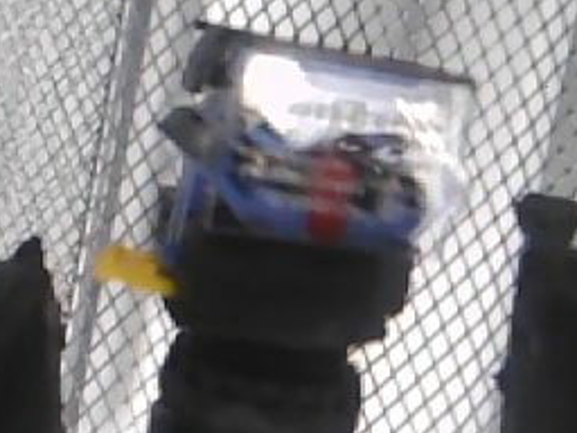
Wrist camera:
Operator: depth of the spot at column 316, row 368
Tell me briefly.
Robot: Looks like 15.6 cm.
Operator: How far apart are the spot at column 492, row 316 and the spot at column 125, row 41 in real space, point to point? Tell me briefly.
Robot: It's about 11.1 cm.
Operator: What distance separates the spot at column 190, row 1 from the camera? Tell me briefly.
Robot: Around 26.3 cm.
